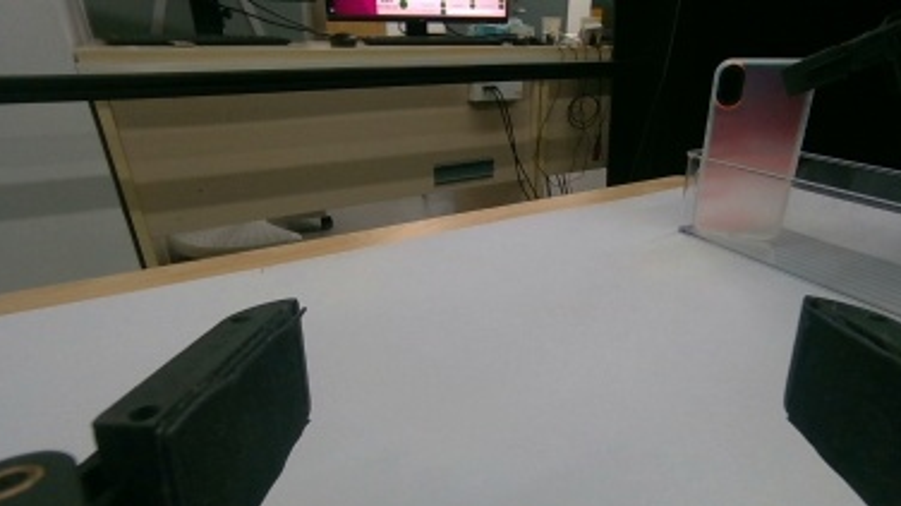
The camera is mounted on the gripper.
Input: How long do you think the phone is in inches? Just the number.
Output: 5.6
